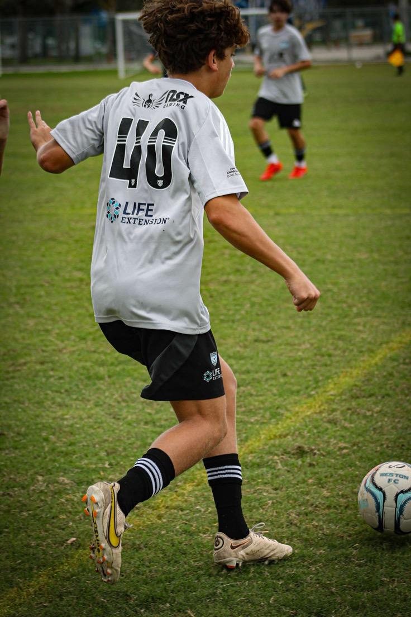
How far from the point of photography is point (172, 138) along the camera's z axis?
448 cm

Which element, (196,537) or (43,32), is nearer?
(196,537)

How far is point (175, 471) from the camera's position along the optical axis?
4.66 m

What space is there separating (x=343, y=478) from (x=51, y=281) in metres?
6.26

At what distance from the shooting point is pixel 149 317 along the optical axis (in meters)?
4.58

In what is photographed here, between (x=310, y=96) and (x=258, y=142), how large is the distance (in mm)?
22363

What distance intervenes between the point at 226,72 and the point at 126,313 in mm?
891

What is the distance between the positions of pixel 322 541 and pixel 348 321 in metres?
4.89

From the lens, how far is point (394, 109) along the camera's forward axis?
1341 inches

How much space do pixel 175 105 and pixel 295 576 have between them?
175 cm

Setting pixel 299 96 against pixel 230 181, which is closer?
pixel 230 181

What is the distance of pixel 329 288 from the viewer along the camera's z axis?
1159 centimetres

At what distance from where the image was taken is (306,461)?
6.70 metres

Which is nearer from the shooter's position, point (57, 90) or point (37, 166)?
point (37, 166)

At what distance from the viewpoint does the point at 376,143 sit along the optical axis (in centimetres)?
2525

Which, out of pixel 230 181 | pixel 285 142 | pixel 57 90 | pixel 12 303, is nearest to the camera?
pixel 230 181

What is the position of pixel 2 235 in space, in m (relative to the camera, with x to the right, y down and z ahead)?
(-2.17, -0.78, 15.16)

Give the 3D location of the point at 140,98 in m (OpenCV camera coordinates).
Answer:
(-0.22, -0.69, 4.70)

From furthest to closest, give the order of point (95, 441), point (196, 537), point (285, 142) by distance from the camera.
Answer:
1. point (285, 142)
2. point (95, 441)
3. point (196, 537)

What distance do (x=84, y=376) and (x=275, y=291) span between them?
330cm

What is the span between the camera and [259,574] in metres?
5.14

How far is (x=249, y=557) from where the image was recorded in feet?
17.1

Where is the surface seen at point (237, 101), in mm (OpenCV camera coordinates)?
(882, -5771, 39719)
